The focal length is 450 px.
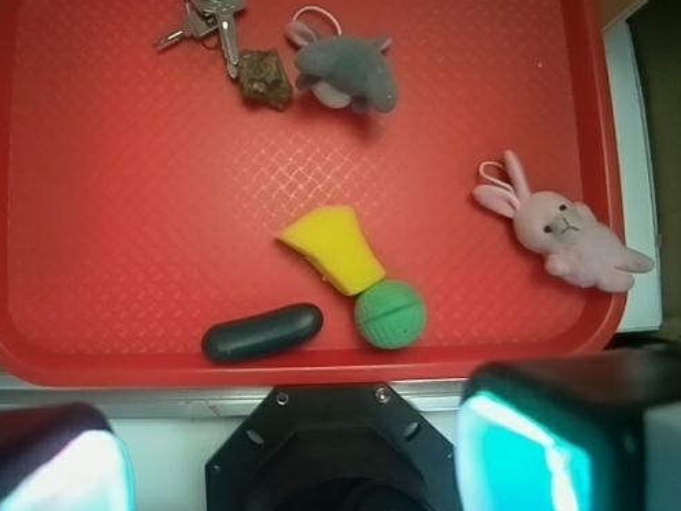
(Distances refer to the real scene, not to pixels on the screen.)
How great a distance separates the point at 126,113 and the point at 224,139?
6.8 centimetres

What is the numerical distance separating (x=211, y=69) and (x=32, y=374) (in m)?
0.231

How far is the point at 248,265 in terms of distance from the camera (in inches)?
11.47

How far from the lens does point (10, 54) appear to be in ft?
0.926

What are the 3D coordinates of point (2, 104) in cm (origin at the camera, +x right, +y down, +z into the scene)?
(-22.6, -10.3, 27.6)

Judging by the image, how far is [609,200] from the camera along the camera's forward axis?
0.293 m

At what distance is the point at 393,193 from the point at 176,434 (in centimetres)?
21.4

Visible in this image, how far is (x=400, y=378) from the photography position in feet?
0.920

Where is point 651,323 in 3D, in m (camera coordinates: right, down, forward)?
(0.214, 0.047, 0.314)

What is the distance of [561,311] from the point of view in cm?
30.5

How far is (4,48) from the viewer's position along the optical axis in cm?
27.8

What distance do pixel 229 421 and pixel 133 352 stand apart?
0.077 meters

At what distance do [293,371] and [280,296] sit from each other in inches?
1.94

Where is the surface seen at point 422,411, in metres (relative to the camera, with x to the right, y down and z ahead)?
(0.053, 0.099, 0.288)

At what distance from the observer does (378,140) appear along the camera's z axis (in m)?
0.302

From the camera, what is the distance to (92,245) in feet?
0.922

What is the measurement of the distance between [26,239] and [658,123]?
0.433 metres

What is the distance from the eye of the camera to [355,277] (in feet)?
0.876
